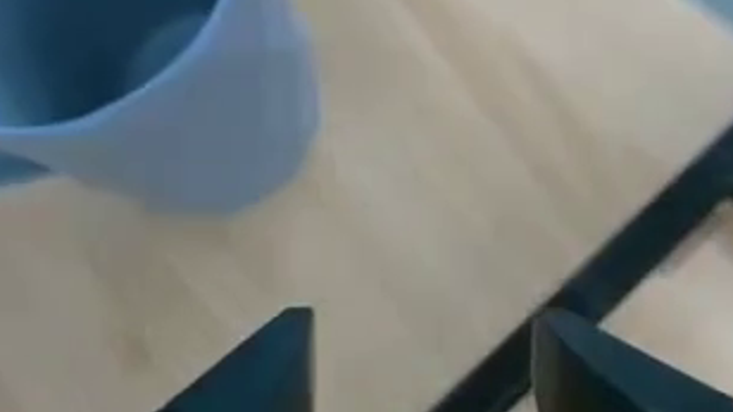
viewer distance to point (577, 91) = 23 cm
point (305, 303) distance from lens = 23 cm
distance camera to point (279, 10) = 18 cm
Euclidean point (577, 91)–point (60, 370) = 30 cm
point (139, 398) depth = 39 cm
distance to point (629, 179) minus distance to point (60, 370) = -18 cm
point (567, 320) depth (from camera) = 10 cm
